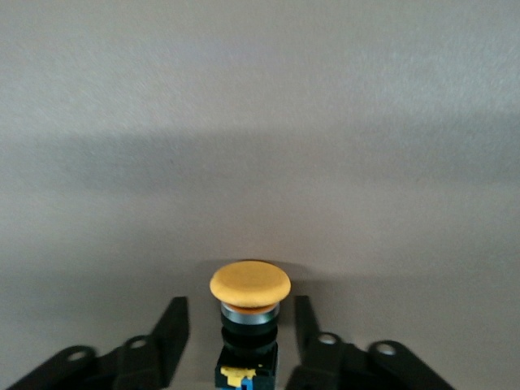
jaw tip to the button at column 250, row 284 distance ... 1.2 inches
